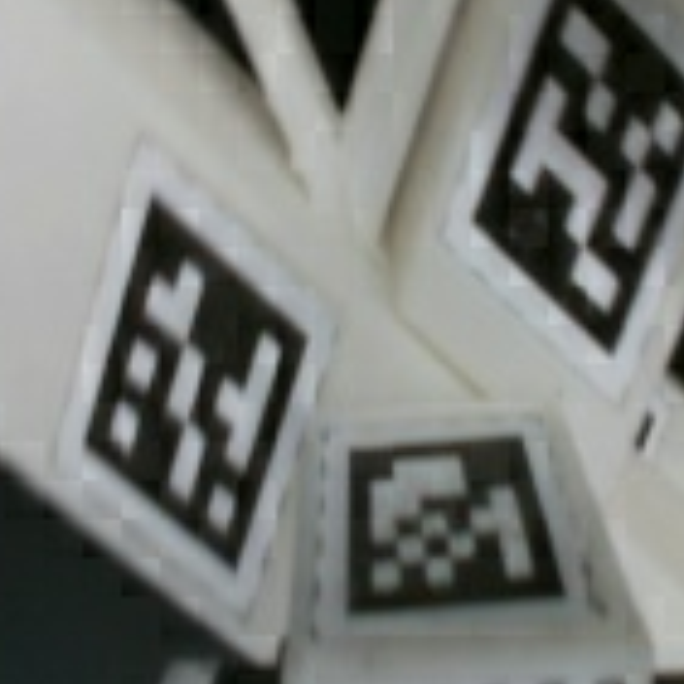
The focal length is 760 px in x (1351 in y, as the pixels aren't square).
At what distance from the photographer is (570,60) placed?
0.082m

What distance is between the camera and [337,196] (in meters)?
0.095

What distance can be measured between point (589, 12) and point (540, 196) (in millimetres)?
12

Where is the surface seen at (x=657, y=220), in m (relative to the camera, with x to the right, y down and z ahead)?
(0.036, -0.008, 0.085)

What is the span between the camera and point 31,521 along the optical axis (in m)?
0.209

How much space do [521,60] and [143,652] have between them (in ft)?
0.541

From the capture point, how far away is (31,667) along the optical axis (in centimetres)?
21.7

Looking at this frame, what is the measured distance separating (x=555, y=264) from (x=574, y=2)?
0.017m

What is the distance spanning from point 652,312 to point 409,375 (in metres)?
0.029

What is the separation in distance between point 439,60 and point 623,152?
0.022m

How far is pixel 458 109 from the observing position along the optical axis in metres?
0.085

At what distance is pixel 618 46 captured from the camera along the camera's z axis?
0.081m

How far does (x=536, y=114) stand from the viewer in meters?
0.083

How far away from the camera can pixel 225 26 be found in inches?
7.23

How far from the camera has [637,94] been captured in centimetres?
8.2

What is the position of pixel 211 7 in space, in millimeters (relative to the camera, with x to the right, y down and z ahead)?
(-31, -44, 183)

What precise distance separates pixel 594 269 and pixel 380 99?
28mm

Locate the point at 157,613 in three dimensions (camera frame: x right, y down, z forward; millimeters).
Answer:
(-49, 41, 213)
